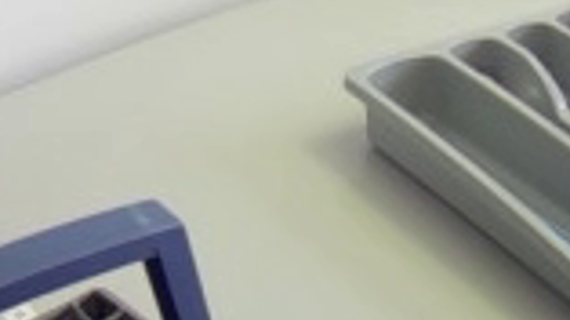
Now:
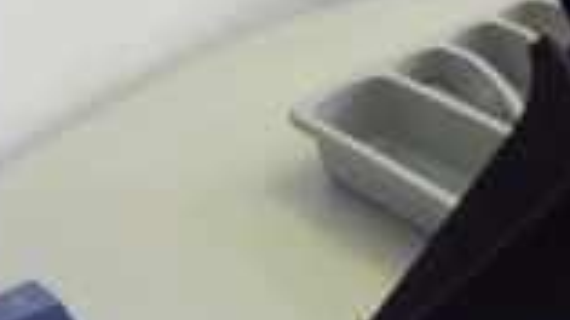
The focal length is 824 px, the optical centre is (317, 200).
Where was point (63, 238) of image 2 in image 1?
[97, 161]
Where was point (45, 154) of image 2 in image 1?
[86, 73]
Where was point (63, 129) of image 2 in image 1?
[105, 50]
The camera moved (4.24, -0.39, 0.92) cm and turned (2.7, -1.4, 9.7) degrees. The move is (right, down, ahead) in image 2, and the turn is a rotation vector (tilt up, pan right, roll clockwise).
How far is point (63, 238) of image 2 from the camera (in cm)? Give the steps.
Match in image 1: (97, 161)
Lens distortion: too large to triangulate
Depth ≈ 61.1 cm
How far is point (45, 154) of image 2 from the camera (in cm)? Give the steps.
Match in image 1: (86, 73)
Lens distortion: too large to triangulate
Depth ≈ 72.2 cm
